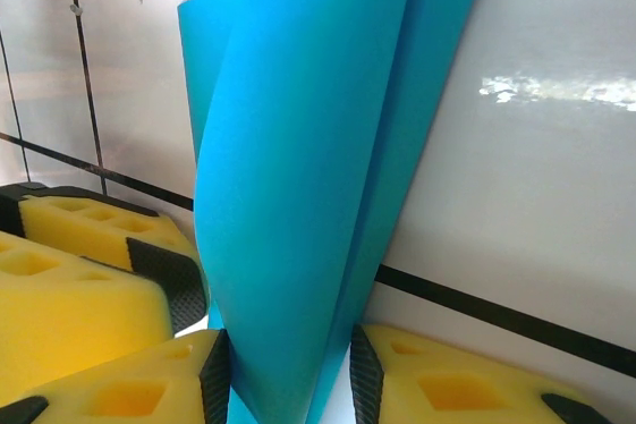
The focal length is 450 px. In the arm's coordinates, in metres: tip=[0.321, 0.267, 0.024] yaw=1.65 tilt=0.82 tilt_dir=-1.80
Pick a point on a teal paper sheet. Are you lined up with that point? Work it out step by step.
Teal paper sheet: at (299, 90)
Spot straight below the gripper: (290, 350)
Offset right in the picture ≈ 0.015 m
Offset up in the picture ≈ 0.054 m
Picture right, in the arm's axes = (cos(yaw), sin(yaw)) = (cos(1.65), sin(1.65)) = (-0.079, 0.997)
Picture up, in the arm's axes = (-sin(yaw), cos(yaw)) = (-0.997, -0.079)
Move = offset right · picture right + offset up · picture up = 0.015 · (-0.079, 0.997) + 0.054 · (-0.997, -0.079) = (-0.055, 0.011) m
Target = tip + move = (0.321, 0.267) + (-0.055, 0.011) = (0.266, 0.278) m
Distance to move = √((-0.055)² + 0.011²) = 0.056 m
Lined up (within 0.02 m)? 0.056 ≥ 0.02, so no
